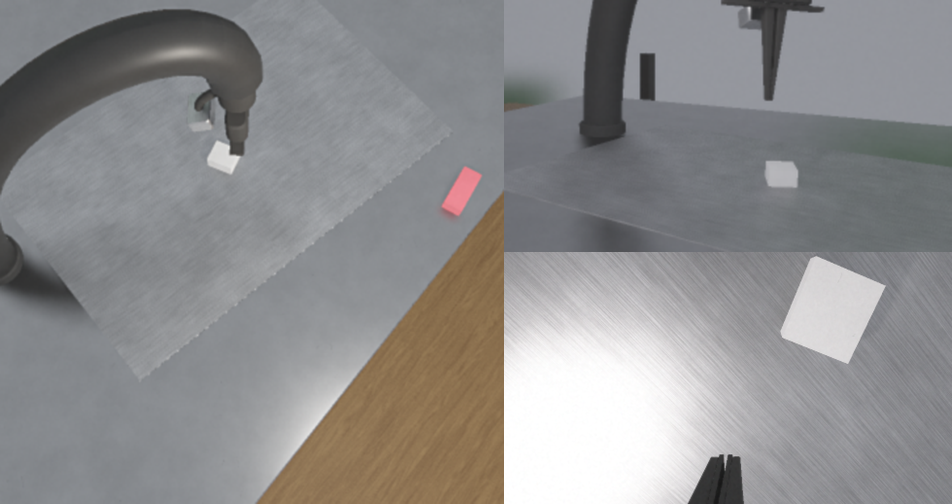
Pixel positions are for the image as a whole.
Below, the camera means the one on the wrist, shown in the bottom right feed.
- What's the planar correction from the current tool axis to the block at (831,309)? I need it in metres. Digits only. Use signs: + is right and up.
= (0.047, 0.038)
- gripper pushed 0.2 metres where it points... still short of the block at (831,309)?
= No.
